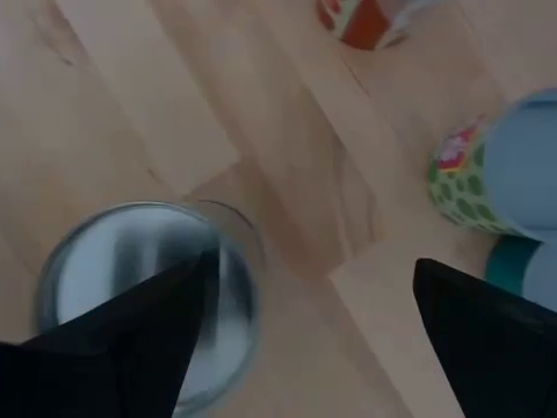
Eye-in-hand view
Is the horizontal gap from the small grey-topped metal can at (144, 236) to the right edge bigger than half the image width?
Yes.
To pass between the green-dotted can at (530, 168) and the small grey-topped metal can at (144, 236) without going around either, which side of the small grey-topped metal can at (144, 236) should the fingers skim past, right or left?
Right.
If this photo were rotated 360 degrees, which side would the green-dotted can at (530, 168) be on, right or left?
Right.
